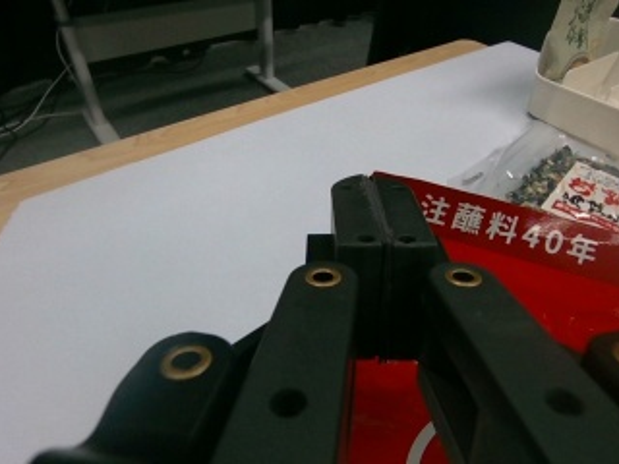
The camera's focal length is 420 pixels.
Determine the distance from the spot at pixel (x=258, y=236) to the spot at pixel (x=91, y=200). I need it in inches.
5.6 inches
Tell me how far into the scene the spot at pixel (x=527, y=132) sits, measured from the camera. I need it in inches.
17.6 inches
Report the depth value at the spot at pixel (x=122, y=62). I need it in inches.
79.1 inches
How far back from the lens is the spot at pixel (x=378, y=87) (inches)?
20.6 inches
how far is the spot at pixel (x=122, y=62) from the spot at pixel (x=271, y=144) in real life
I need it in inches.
75.7 inches
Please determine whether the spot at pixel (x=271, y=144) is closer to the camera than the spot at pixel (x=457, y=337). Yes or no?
No
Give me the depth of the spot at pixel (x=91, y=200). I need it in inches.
13.9 inches
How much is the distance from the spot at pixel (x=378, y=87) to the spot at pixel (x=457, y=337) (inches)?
19.9 inches
